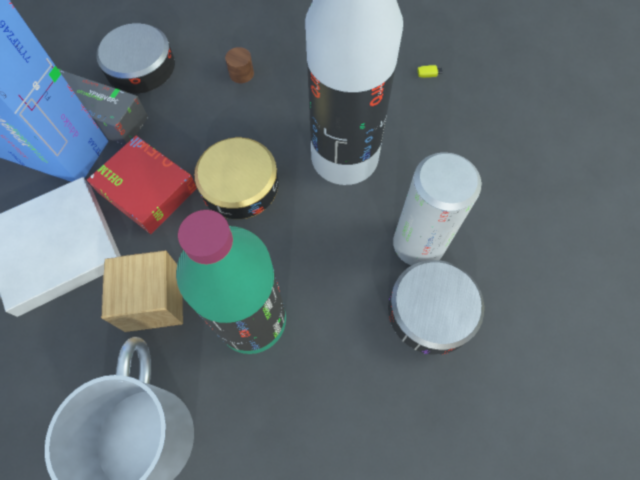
What's nearer the camera in this picture, the box @ 143,184 or point 114,439?
A. point 114,439
B. the box @ 143,184
Answer:
A. point 114,439
From this vantage point, how far off is the cylinder @ 239,65?
A. 563mm
B. 296mm
Answer:
A. 563mm
Given point 113,414 and the bottle @ 230,282, return the one closer to the camera.
A. the bottle @ 230,282
B. point 113,414
Answer:
A. the bottle @ 230,282
Depth estimate for the plug @ 429,71, please.
A. 583mm
B. 333mm
C. 108mm
D. 190mm
Answer:
A. 583mm
The plug @ 429,71 is how far from the box @ 143,184?
A. 118mm
B. 357mm
C. 205mm
Answer:
B. 357mm
